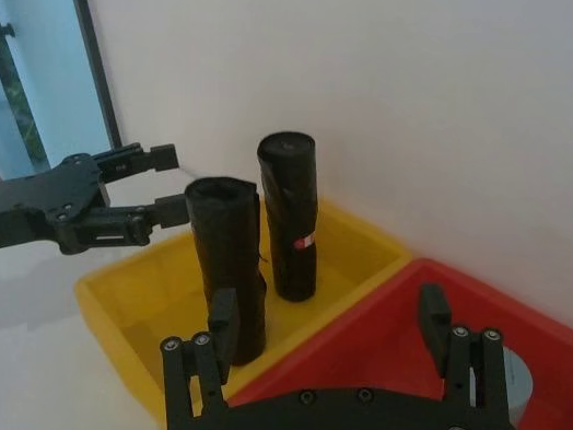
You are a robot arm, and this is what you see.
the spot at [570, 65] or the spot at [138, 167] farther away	The spot at [138, 167]
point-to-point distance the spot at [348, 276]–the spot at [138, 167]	9.2 inches
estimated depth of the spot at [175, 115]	25.4 inches
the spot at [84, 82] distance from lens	36.4 inches
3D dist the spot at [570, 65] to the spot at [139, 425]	15.2 inches
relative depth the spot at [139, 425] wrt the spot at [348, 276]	-4.3 inches
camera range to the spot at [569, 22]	9.5 inches
